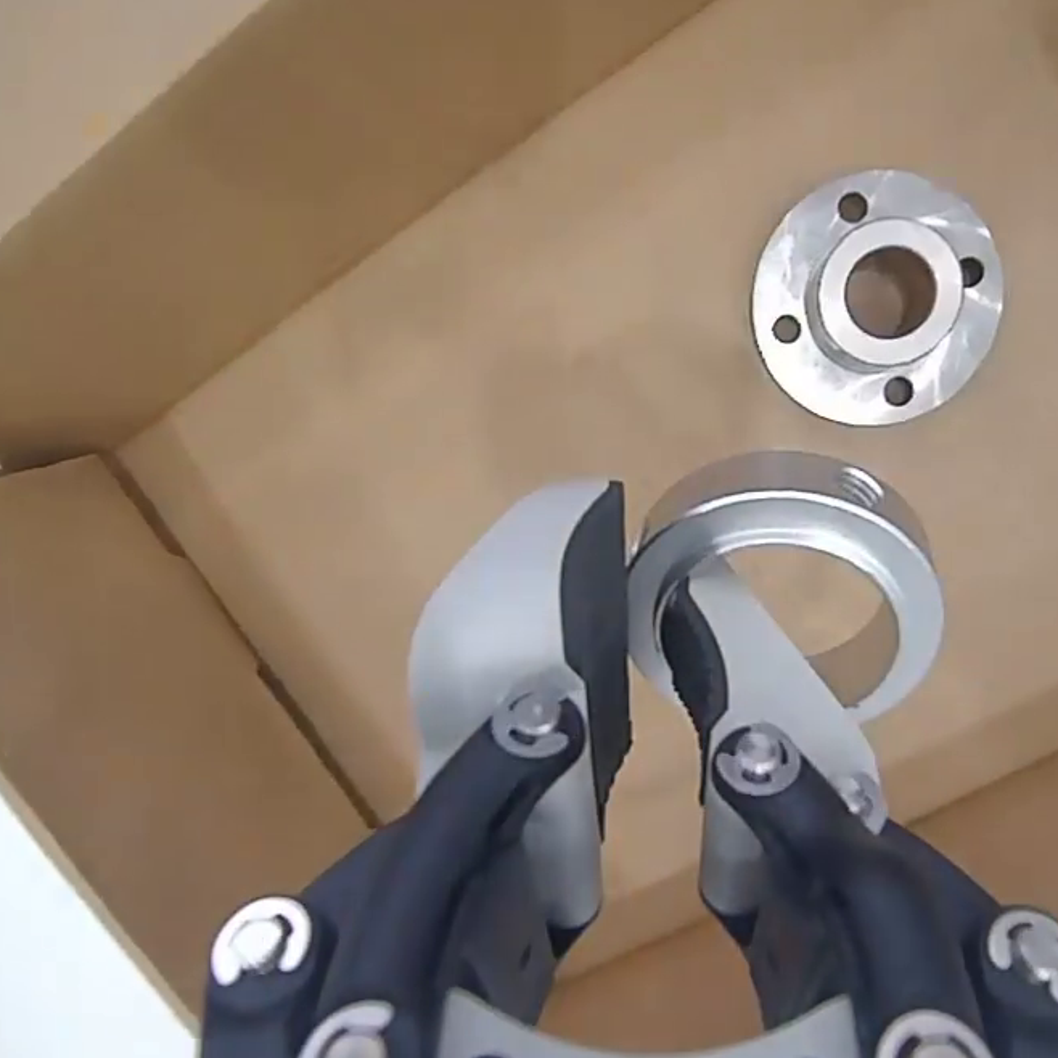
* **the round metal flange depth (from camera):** 17.4 cm
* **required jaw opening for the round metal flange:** 5.6 cm
